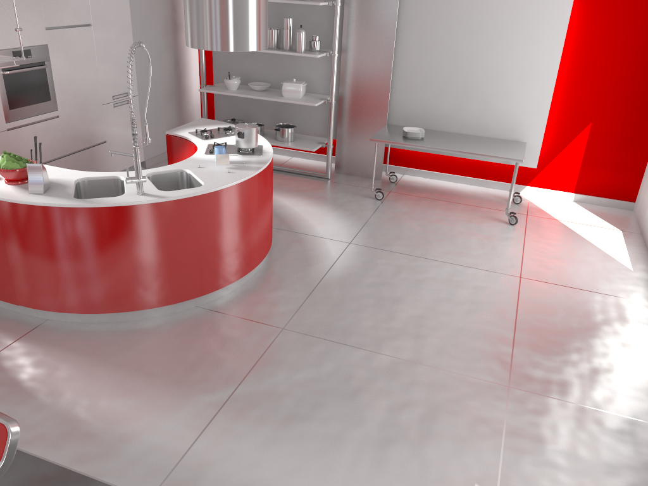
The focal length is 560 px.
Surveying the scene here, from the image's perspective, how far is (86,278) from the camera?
362 cm

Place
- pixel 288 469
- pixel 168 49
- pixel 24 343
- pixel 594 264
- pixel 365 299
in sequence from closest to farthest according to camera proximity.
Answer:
pixel 288 469 < pixel 24 343 < pixel 365 299 < pixel 594 264 < pixel 168 49

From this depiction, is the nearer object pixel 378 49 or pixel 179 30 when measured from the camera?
pixel 378 49

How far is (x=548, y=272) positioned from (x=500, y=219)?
113cm

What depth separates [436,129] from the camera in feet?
20.9

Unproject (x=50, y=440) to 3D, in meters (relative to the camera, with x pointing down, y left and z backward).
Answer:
(1.01, 1.39, -2.86)

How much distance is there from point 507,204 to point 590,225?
2.87 feet

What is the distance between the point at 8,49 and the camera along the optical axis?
4706 mm

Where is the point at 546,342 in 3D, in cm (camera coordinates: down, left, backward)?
(68, -153, -386)

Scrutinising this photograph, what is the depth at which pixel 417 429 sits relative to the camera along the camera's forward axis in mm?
3056

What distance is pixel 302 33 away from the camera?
594 centimetres

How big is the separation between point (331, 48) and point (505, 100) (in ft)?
6.61

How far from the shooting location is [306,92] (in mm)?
6721

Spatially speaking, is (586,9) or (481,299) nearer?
(481,299)

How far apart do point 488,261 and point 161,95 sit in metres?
4.33

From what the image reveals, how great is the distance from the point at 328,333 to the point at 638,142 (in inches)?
169

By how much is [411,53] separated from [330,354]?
3855 millimetres

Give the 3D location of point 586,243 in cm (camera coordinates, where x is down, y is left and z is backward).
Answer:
(0, -252, -538)

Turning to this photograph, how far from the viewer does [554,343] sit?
3.85m

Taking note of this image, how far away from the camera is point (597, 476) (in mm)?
2822

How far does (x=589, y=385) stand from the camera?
3467 millimetres

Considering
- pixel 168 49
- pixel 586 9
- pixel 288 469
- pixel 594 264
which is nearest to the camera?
pixel 288 469
